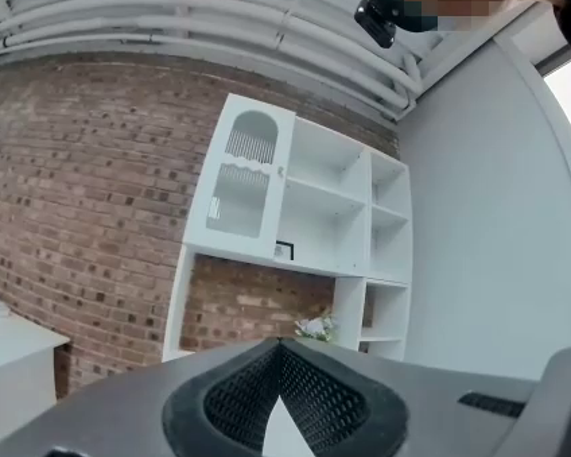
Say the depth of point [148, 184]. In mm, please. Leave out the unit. 853
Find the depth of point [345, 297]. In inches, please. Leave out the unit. 34.2
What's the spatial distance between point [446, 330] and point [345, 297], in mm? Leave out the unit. 675
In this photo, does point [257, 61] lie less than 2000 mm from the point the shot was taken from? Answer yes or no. Yes.
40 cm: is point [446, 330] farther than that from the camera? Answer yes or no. Yes.
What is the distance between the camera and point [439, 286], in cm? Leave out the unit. 100.7
